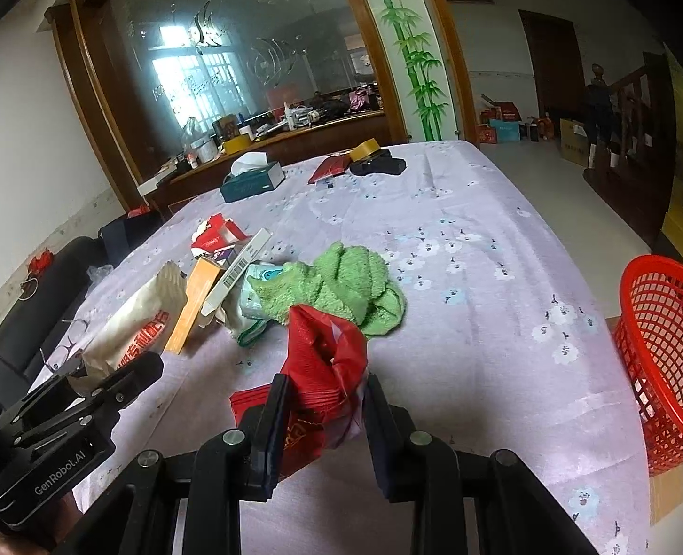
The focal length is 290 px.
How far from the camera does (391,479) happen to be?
0.195 feet

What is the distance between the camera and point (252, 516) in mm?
125

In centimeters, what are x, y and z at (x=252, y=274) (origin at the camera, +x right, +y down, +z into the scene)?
(-8.5, -0.4, 26.8)

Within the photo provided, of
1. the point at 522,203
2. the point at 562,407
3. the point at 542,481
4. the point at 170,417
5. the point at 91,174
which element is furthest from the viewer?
the point at 91,174

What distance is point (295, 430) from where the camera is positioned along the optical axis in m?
0.100

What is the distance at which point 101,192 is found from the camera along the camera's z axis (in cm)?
128.4

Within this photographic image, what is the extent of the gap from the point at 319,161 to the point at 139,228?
101.9 cm

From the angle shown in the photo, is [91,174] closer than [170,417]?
No

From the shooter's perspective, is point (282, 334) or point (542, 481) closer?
point (542, 481)

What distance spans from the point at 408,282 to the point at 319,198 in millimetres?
310

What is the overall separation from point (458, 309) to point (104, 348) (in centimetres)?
25.8

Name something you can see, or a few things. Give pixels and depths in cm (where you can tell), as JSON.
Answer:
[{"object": "crumpled red wrapper", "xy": [324, 354], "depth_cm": 11.3}, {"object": "green cloth", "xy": [352, 284], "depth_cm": 20.0}, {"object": "red mesh basket", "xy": [663, 354]}, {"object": "flat white box", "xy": [239, 269], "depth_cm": 26.8}, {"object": "lilac tablecloth", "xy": [470, 265], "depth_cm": 26.5}]

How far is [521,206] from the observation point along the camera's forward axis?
32.6 cm

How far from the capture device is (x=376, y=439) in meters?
0.077

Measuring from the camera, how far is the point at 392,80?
769 millimetres

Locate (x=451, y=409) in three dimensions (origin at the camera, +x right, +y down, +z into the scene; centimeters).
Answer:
(7.0, 8.1, 15.9)

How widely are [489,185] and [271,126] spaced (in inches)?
34.87

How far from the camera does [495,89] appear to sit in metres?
3.062
